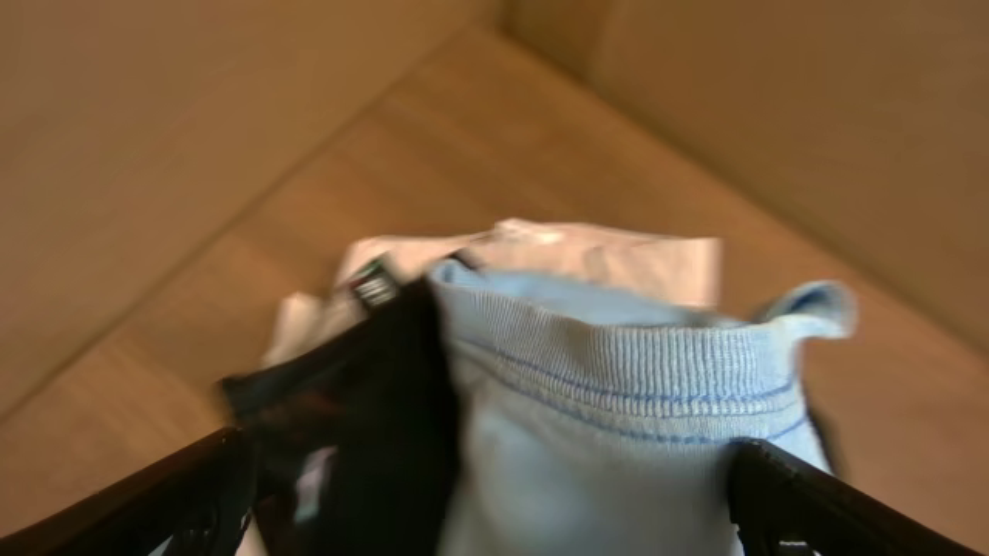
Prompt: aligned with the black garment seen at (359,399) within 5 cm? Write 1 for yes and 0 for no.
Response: 0

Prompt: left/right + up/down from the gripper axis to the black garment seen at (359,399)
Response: 5.7 cm left, 6.6 cm down

